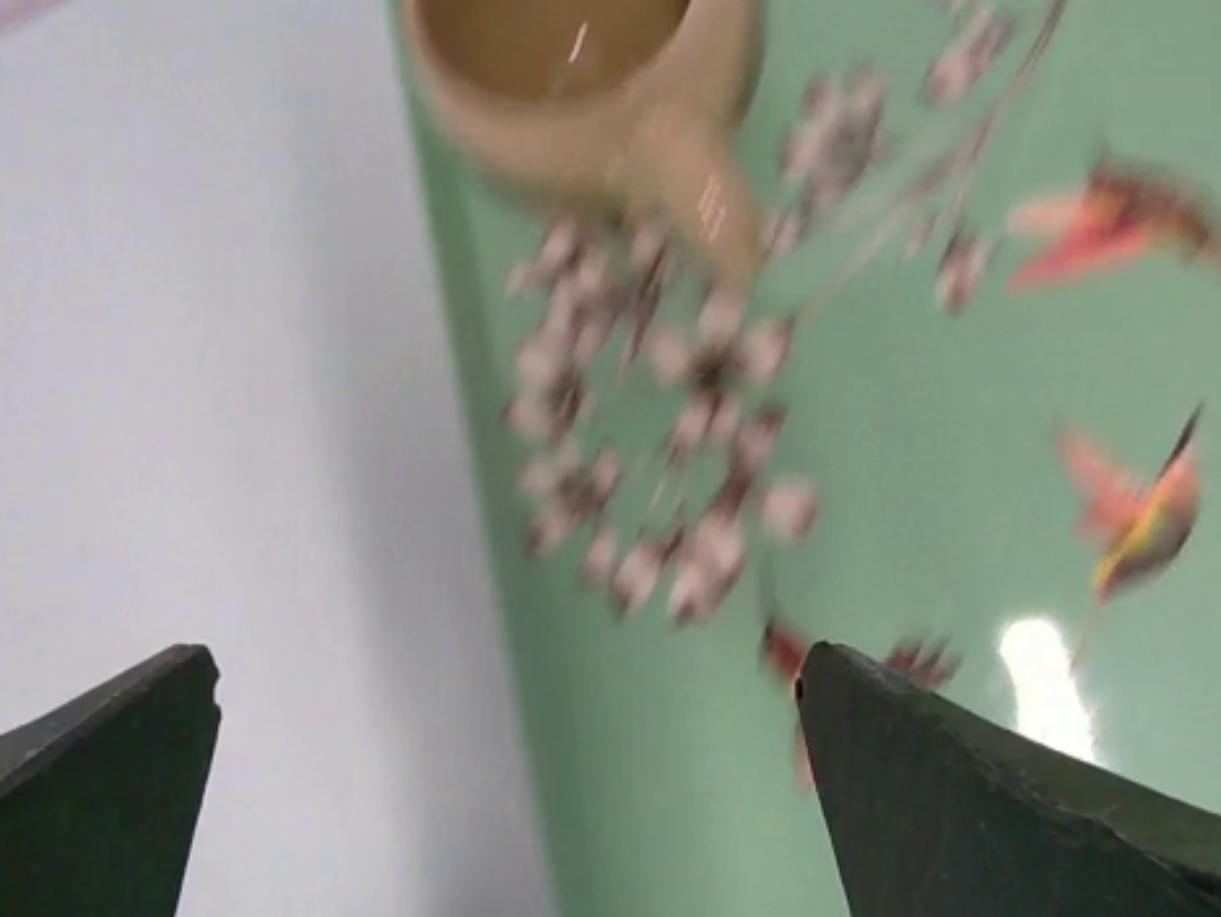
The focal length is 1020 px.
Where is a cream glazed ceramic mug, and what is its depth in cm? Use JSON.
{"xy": [583, 48], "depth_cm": 33.9}
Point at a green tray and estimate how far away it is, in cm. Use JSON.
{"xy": [933, 385], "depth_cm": 31.6}
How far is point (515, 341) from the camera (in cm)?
36.0
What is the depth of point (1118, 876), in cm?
7.2
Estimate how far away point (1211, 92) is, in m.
0.293
